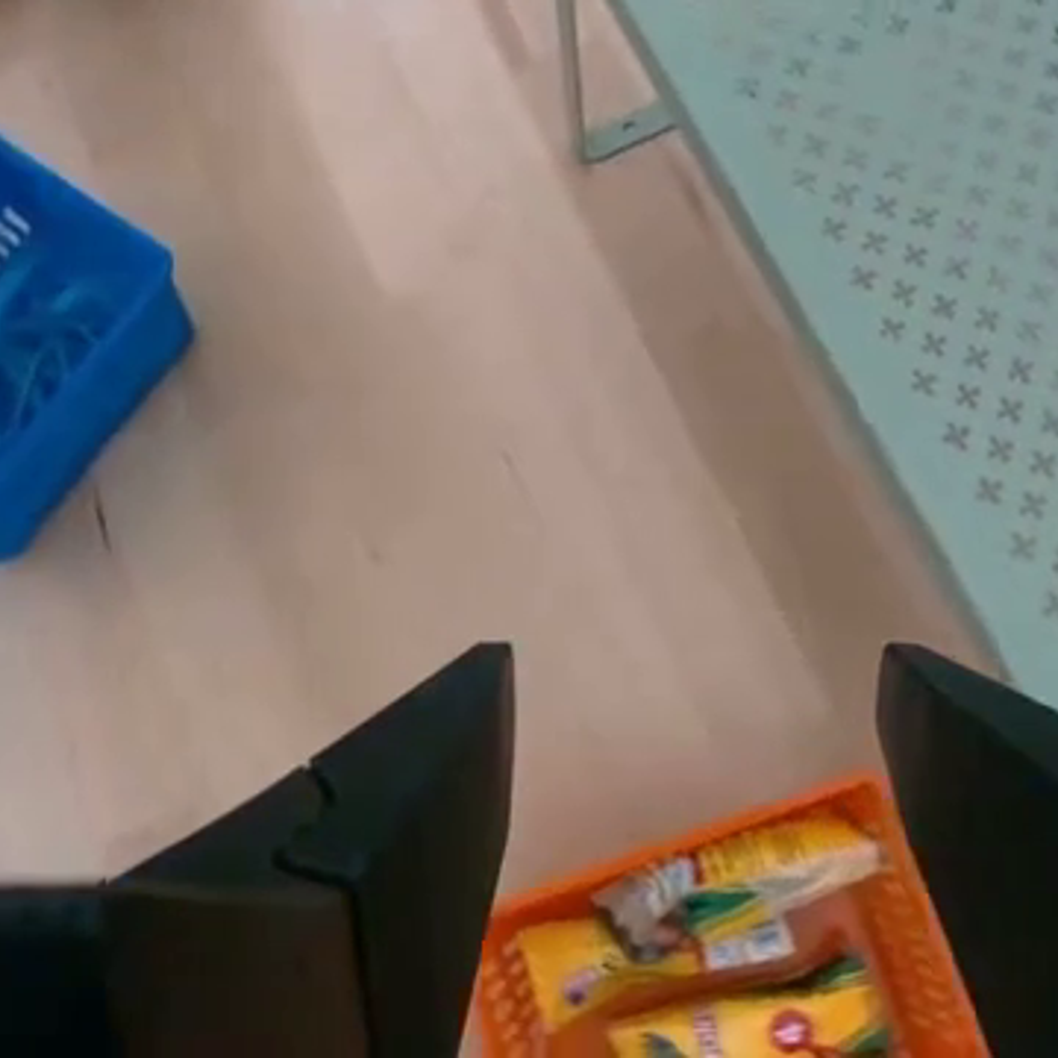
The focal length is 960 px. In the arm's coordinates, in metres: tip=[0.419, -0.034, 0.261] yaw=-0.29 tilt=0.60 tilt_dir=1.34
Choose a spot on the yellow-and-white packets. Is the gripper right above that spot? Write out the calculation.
Yellow-and-white packets: pixel (695, 900)
Where the gripper would land: (676, 740)
Gap right in the image: about 0.005 m
Gap up in the image: about -0.053 m
Image right, in the arm's axes = (cos(yaw), sin(yaw)) = (cos(-0.29), sin(-0.29)) = (0.958, -0.286)
Image up, in the arm's axes = (-sin(yaw), cos(yaw)) = (0.286, 0.958)
Move = gap right * image right + gap up * image up = 0.005 * (0.958, -0.286) + (-0.053) * (0.286, 0.958) = (-0.010, -0.052) m
Target = tip + move = (0.419, -0.034) + (-0.010, -0.052) = (0.409, -0.086) m
Length of the move = sqrt((-0.010)^2 + (-0.052)^2) = 0.053 m
Lined up (within 0.02 m)? 0.053 >= 0.02, so no
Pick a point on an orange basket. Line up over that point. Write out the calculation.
Orange basket: pixel (709, 956)
Where the gripper would land: (676, 740)
Gap right in the image: about 0.010 m
Gap up in the image: about -0.073 m
Image right, in the arm's axes = (cos(yaw), sin(yaw)) = (cos(-0.29), sin(-0.29)) = (0.958, -0.286)
Image up, in the arm's axes = (-sin(yaw), cos(yaw)) = (0.286, 0.958)
Move = gap right * image right + gap up * image up = 0.010 * (0.958, -0.286) + (-0.073) * (0.286, 0.958) = (-0.011, -0.073) m
Target = tip + move = (0.419, -0.034) + (-0.011, -0.073) = (0.408, -0.107) m
Length of the move = sqrt((-0.011)^2 + (-0.073)^2) = 0.074 m
Already lined up (within 0.02 m)? 0.074 >= 0.02, so no
